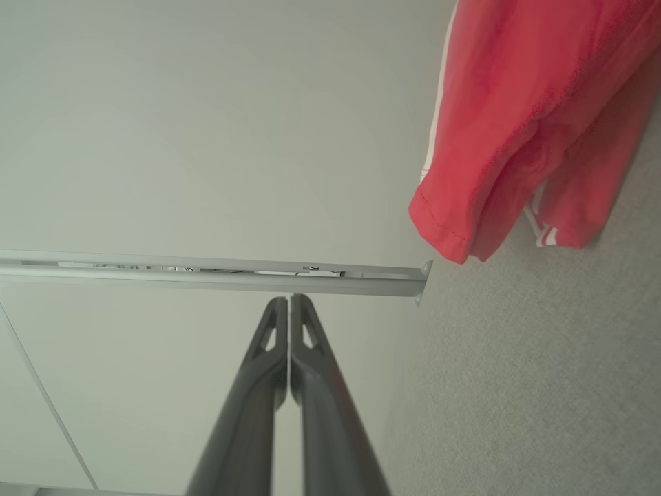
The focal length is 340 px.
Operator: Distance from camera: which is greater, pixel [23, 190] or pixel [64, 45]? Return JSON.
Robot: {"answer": "pixel [23, 190]"}
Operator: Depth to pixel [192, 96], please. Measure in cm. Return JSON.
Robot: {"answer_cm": 54.0}
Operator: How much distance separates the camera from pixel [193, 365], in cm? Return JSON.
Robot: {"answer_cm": 74.0}
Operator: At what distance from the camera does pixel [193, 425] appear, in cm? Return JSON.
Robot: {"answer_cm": 82.9}
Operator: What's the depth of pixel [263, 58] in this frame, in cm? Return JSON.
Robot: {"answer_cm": 53.0}
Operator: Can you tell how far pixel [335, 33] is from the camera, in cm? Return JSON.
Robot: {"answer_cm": 52.5}
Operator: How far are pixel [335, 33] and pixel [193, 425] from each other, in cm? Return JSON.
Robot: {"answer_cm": 91.9}
